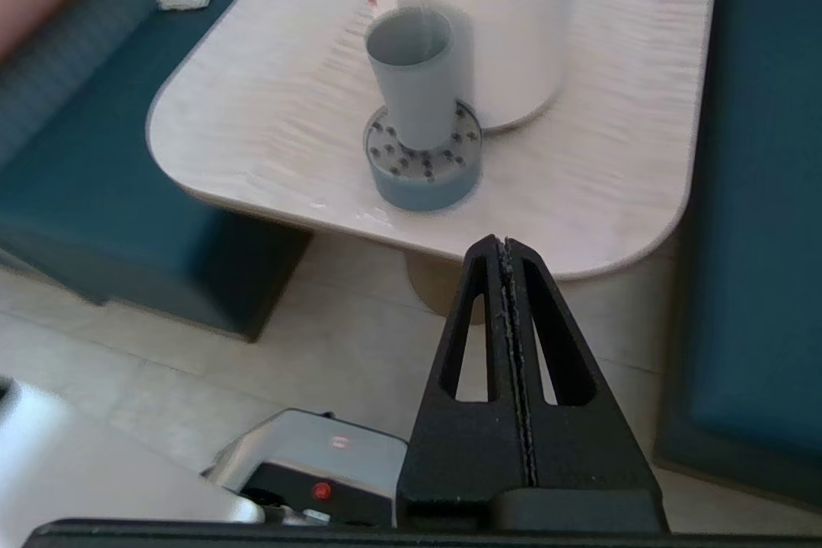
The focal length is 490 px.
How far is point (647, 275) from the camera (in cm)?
128.7
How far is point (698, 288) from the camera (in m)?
0.813
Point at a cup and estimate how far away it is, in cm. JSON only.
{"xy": [411, 35], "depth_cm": 43.6}
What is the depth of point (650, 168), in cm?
52.2
